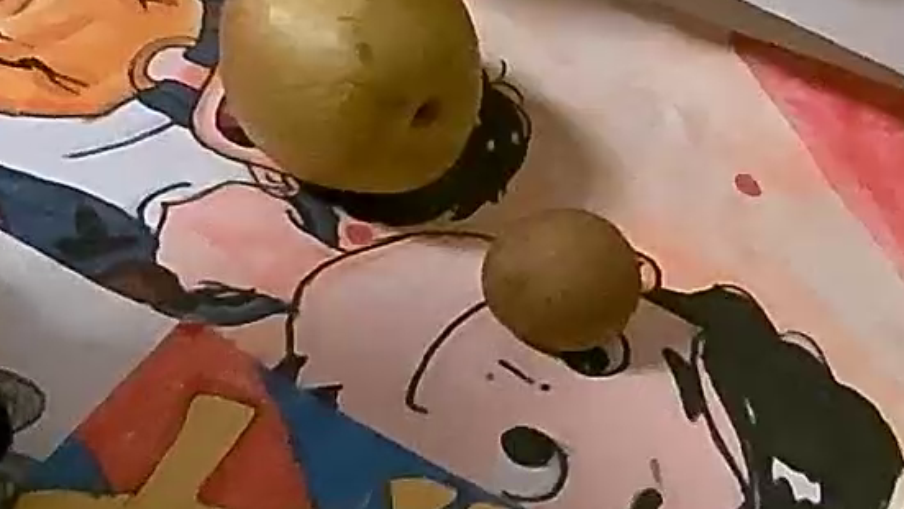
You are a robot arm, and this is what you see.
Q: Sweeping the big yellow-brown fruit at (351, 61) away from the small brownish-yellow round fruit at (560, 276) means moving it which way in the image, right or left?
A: left
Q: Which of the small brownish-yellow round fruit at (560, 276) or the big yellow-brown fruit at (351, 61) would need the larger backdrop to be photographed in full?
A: the big yellow-brown fruit
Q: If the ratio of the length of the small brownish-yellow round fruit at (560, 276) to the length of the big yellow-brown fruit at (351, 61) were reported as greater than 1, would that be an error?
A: yes
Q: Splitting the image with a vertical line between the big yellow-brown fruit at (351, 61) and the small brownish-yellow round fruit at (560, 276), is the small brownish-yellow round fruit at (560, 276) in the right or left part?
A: right
